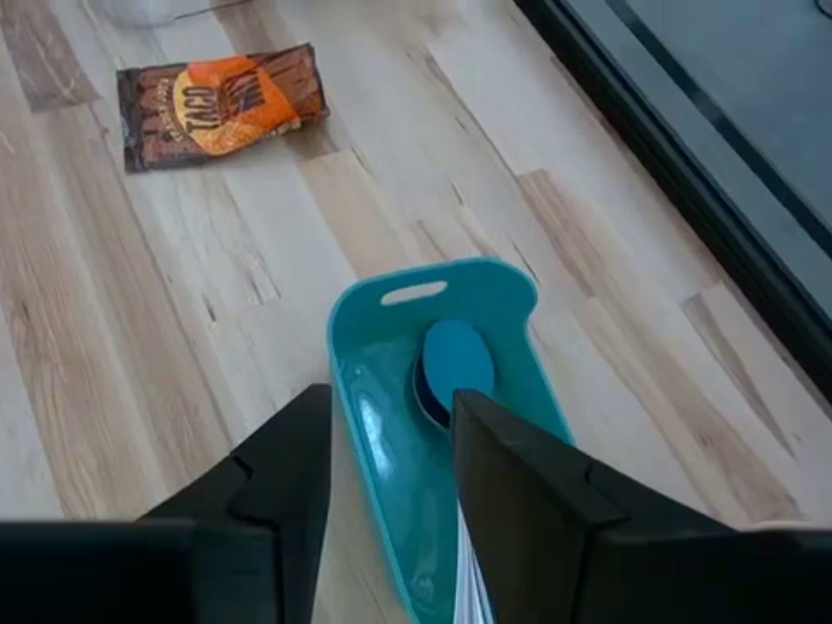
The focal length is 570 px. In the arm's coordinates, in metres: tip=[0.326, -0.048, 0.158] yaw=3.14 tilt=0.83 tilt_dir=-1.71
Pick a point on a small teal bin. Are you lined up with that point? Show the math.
Small teal bin: at (385, 434)
Going straight down, the gripper lands at: (310, 515)
Error right in the picture: about 0.036 m
Error up in the picture: about 0.039 m
Picture right, in the arm's axes = (cos(yaw), sin(yaw)) = (cos(3.14), sin(3.14)) = (-1.000, 0.002)
Picture up, in the arm's axes = (-sin(yaw), cos(yaw)) = (-0.002, -1.000)
Move = error right * picture right + error up * picture up = 0.036 * (-1.000, 0.002) + 0.039 * (-0.002, -1.000) = (-0.036, -0.039) m
Goal = tip + move = (0.326, -0.048) + (-0.036, -0.039) = (0.290, -0.087) m
Length of the move = sqrt((-0.036)^2 + (-0.039)^2) = 0.053 m
Lined up (within 0.02 m)? 0.053 >= 0.02, so no
